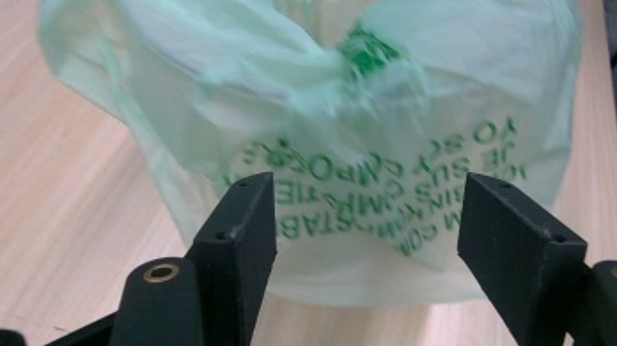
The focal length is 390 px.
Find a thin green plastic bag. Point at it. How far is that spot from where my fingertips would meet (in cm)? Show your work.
Where the fingertips would meet: at (367, 201), depth ≈ 11.4 cm
Thin green plastic bag: at (369, 78), depth ≈ 12.3 cm
Forward = object depth - fingertip depth = 12.3 - 11.4 = 0.9 cm
Right of the fingertips ≈ 0.1 cm
Down from the fingertips ≈ -3.8 cm
Total distance = √(forward² + right² + down²) = √(0.9² + 0.1² + (-3.8)²) = 3.9 cm
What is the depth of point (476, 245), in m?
0.097
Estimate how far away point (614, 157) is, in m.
0.292
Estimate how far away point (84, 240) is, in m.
0.254
